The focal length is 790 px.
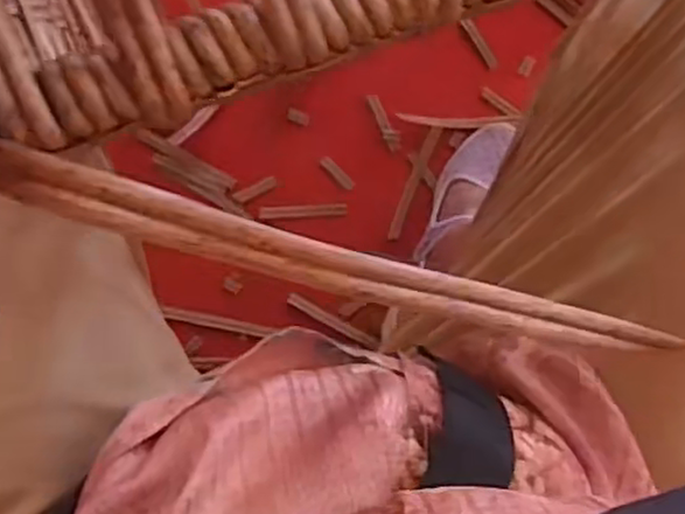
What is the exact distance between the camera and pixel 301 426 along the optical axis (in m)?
0.32

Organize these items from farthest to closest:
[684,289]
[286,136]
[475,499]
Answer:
[286,136]
[684,289]
[475,499]

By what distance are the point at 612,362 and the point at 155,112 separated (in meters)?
0.26

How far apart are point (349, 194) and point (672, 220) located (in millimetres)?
451

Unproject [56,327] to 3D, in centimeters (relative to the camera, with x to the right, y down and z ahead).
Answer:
(-12.3, 3.0, 34.8)

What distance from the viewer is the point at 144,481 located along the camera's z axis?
30.3 centimetres

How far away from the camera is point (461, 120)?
0.80 metres

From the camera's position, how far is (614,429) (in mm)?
351

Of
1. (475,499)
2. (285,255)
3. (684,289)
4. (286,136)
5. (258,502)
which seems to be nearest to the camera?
(285,255)

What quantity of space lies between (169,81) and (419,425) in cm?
17.0

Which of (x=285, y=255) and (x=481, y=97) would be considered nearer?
(x=285, y=255)

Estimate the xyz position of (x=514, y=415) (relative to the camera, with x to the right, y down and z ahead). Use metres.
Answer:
(0.075, 0.069, 0.344)

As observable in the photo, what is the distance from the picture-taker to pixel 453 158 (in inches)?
30.93

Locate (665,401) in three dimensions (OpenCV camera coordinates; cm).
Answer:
(15.4, 6.9, 37.1)

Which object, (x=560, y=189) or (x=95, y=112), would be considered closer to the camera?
(x=95, y=112)

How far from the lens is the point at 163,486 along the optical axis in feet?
0.99

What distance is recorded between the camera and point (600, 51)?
1.351ft

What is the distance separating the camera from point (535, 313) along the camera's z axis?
231 millimetres

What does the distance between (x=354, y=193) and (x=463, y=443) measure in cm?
50.3

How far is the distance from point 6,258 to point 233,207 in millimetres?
435

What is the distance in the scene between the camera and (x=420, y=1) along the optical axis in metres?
0.21

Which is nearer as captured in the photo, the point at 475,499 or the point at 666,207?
the point at 475,499

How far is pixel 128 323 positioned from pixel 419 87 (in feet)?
1.60
